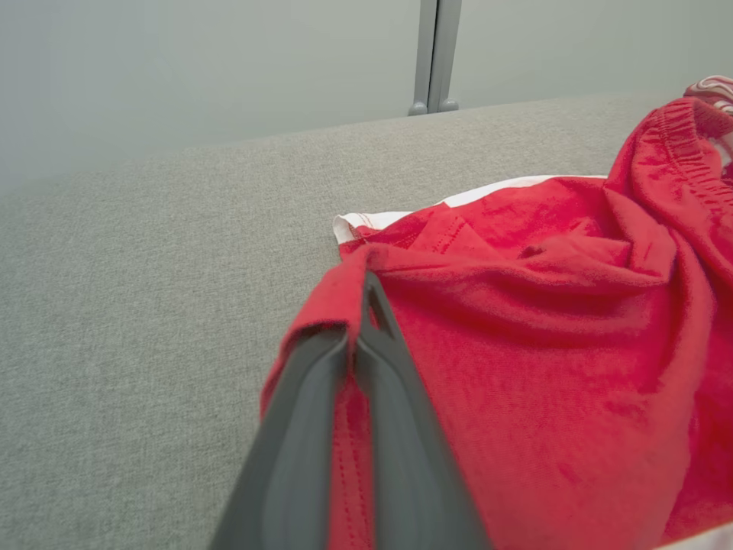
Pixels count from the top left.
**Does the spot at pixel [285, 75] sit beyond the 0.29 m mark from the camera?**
Yes

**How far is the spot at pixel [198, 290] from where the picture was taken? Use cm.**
21.5 cm

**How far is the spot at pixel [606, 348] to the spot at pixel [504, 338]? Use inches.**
1.8 in

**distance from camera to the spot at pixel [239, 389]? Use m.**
0.175 m

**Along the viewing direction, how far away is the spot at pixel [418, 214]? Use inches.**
8.9 in

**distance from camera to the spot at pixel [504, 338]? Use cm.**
17.2 cm

